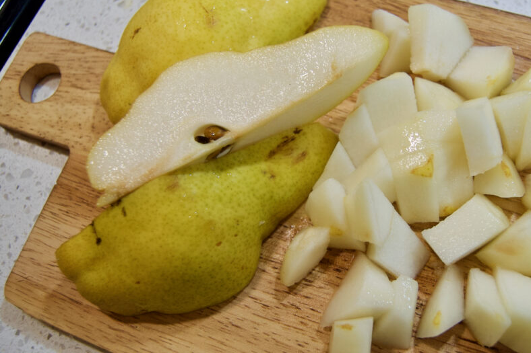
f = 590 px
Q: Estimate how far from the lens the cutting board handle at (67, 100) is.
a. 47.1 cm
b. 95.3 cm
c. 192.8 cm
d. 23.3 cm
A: d
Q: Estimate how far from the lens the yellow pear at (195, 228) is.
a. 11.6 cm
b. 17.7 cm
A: b
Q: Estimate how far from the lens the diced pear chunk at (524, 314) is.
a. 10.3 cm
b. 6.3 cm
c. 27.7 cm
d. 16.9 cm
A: d
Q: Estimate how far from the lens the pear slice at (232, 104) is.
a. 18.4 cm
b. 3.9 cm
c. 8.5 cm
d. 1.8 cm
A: a
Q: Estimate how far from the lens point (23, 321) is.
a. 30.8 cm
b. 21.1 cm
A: b
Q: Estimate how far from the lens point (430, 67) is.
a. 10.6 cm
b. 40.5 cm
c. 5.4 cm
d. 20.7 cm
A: d
